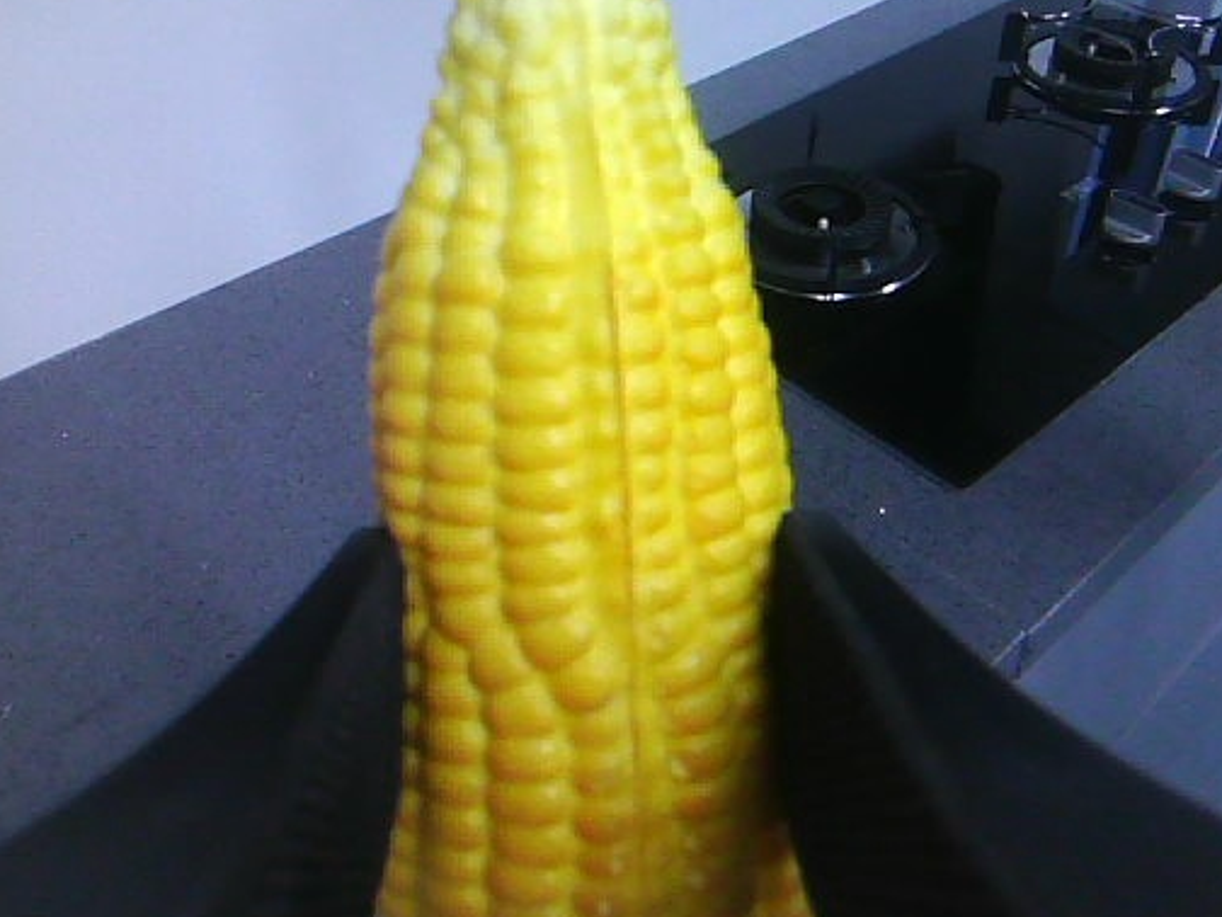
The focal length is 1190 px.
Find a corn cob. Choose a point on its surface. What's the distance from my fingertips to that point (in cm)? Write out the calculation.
Where the fingertips would meet: at (587, 599), depth ≈ 12.0 cm
Corn cob: at (583, 474), depth ≈ 10.2 cm
Forward = object depth - fingertip depth = 10.2 - 12.0 = -1.8 cm
Right of the fingertips ≈ 0.0 cm
Down from the fingertips ≈ -1.5 cm
Distance = √(forward² + right² + down²) = √((-1.8)² + 0.0² + (-1.5)²) = 2.3 cm
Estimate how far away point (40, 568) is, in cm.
63.3
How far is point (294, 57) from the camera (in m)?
0.799
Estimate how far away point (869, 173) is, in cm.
93.2
